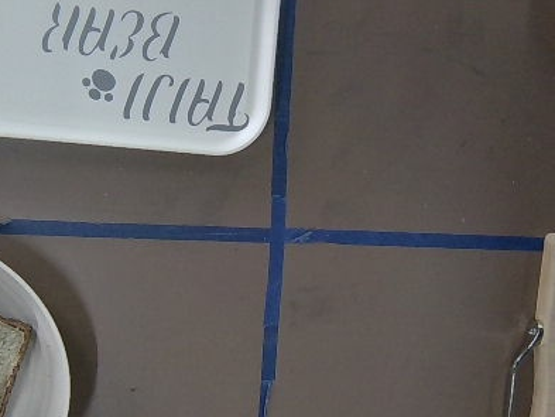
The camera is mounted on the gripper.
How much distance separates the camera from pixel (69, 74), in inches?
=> 16.3
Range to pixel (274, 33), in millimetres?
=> 422
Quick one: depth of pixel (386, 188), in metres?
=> 0.450
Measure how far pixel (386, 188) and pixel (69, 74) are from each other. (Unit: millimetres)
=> 220
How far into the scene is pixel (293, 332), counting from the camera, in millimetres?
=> 449
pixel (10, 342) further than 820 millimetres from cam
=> no
